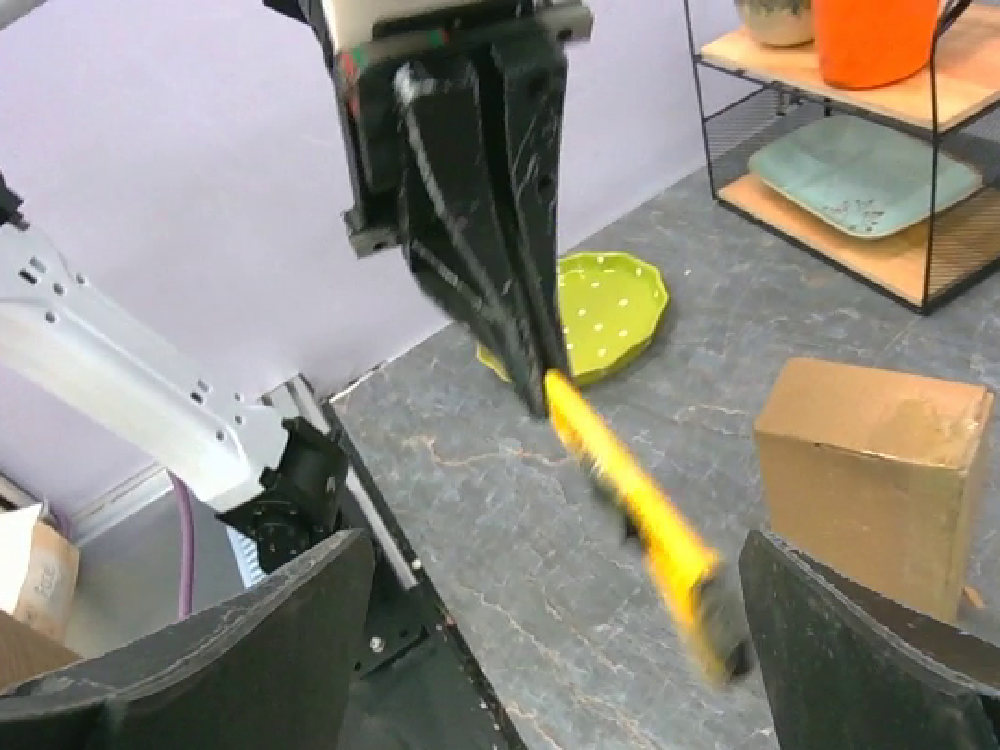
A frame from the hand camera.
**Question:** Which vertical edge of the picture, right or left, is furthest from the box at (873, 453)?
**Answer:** Left

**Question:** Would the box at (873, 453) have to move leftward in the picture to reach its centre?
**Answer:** Yes

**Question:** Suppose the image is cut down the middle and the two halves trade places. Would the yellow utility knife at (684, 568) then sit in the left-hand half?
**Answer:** Yes

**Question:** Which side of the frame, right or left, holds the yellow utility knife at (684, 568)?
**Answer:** Right

